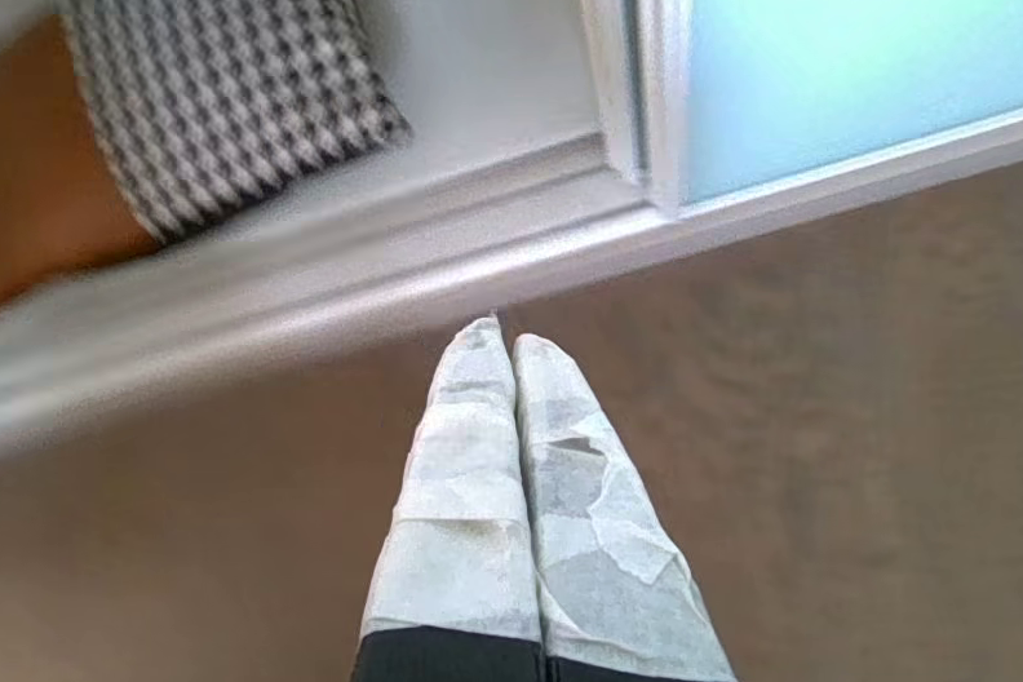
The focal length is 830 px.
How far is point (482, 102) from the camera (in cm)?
70.5
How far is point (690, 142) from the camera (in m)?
0.538
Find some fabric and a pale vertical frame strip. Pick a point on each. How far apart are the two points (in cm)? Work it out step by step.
Fabric: pixel (233, 88), depth: about 63.4 cm
Pale vertical frame strip: pixel (663, 23), depth: about 39.9 cm
Gap in the image plane: about 26.9 cm
Depth gap = 63.4 - 39.9 = 23.5 cm
Total distance = sqrt(gap in the image plane^2 + depth gap^2) = sqrt(26.9^2 + 23.5^2) = 35.7 cm
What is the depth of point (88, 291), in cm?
79.7
